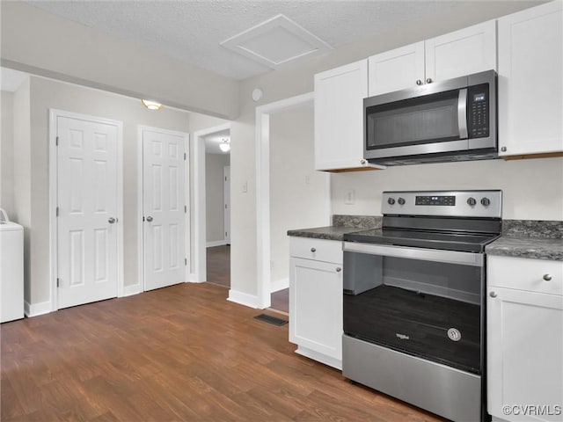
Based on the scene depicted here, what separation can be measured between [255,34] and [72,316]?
10.6 feet

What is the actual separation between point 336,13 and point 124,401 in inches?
113

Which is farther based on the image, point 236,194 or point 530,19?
point 236,194

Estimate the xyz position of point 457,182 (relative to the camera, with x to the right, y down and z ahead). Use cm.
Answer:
(117, -19, 220)

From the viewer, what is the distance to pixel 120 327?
3.09 metres

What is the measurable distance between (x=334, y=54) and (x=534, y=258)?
7.27ft

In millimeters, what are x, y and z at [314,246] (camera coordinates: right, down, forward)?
(230, 248, 2316)

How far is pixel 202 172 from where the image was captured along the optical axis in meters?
4.76

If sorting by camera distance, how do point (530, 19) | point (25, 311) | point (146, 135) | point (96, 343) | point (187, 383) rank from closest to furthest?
point (530, 19) → point (187, 383) → point (96, 343) → point (25, 311) → point (146, 135)

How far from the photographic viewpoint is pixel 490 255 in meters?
1.60

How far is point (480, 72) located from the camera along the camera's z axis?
1833 millimetres

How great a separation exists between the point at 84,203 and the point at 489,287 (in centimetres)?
392

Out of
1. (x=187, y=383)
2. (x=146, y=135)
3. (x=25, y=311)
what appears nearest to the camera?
(x=187, y=383)

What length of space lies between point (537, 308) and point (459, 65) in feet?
4.46

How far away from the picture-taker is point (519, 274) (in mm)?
1534

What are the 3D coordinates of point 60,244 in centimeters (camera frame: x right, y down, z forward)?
(-239, 37, 359)

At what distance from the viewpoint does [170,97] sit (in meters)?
3.09

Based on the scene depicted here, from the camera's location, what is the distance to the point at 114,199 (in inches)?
158

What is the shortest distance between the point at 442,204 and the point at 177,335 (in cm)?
238

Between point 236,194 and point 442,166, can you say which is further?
point 236,194

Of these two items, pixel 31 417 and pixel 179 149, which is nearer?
pixel 31 417

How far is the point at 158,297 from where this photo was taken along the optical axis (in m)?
4.06

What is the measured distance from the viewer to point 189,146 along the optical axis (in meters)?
4.78
